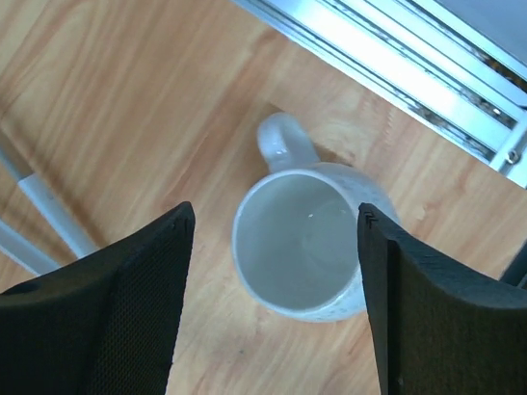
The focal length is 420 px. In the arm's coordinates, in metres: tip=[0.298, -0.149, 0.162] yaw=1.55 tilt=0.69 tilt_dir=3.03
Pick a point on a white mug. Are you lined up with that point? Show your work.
White mug: pixel (296, 216)
Going straight down, the gripper lands at: (272, 170)
Error right in the picture ≈ 0.018 m
Error up in the picture ≈ -0.043 m
Picture right, in the arm's axes = (cos(yaw), sin(yaw)) = (cos(1.55), sin(1.55)) = (0.021, 1.000)
Picture up, in the arm's axes = (-sin(yaw), cos(yaw)) = (-1.000, 0.021)
Move = error right × picture right + error up × picture up = 0.018 × (0.021, 1.000) + (-0.043) × (-1.000, 0.021) = (0.043, 0.017) m
New position = tip + move = (0.298, -0.149) + (0.043, 0.017) = (0.341, -0.132) m
Length of the move = √(0.043² + 0.017²) = 0.046 m
Lined up (within 0.02 m)? 0.046 ≥ 0.02, so no
